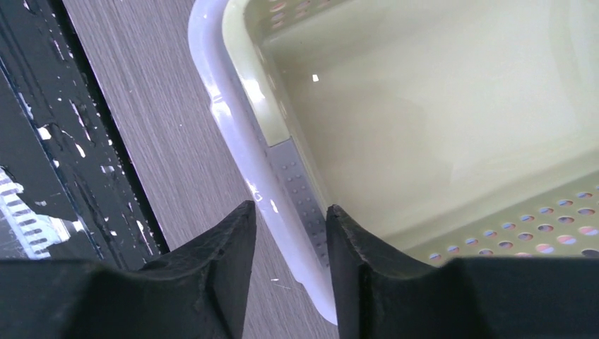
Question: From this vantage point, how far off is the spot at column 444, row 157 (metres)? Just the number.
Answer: 0.261

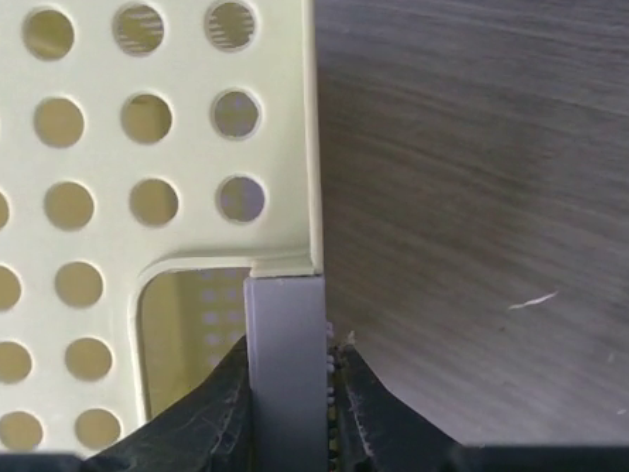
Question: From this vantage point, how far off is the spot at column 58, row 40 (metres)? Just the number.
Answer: 0.128

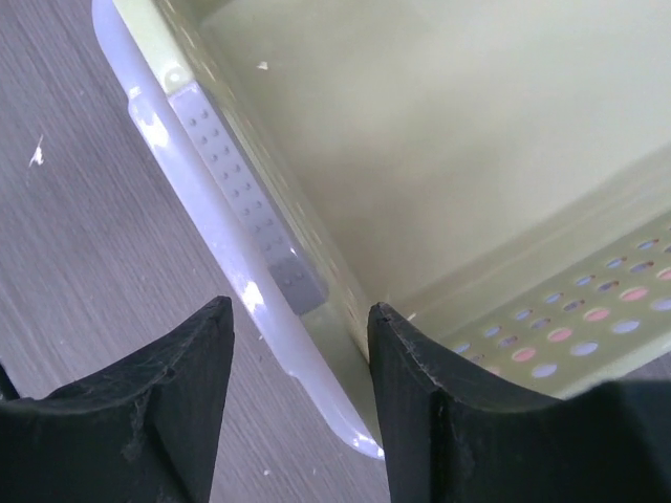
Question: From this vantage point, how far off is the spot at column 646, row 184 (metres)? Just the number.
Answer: 0.218

